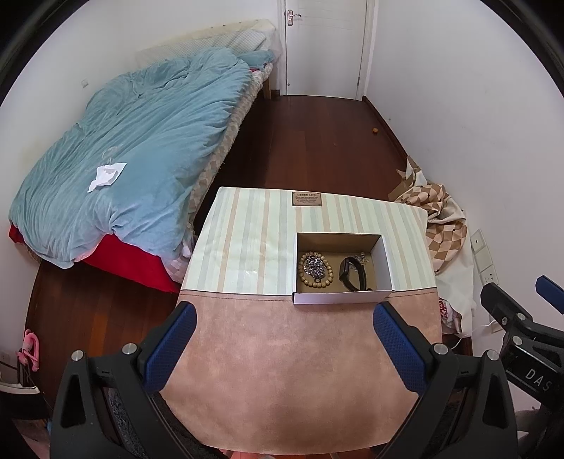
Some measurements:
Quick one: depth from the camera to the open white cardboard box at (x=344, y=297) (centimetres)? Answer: 36 centimeters
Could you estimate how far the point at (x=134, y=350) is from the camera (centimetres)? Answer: 6 centimeters
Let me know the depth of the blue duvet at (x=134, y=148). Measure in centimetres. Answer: 45 centimeters
